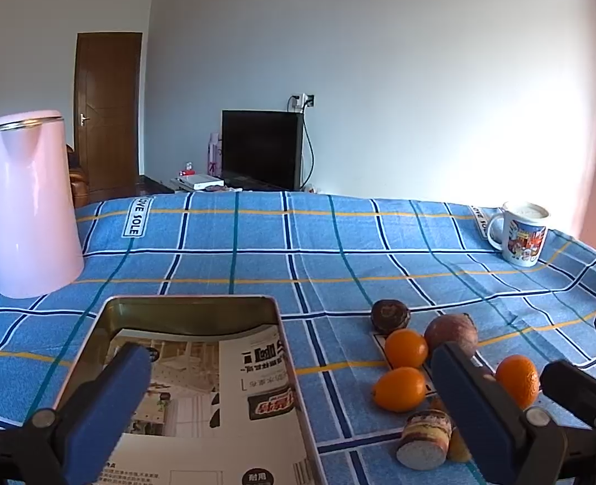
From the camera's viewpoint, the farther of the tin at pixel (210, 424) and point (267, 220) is point (267, 220).
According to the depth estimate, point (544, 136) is 38.8 inches from the camera.
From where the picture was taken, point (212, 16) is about 93.9 inches away.
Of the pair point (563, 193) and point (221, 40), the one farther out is point (221, 40).
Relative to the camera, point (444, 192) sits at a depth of 54.0 inches.
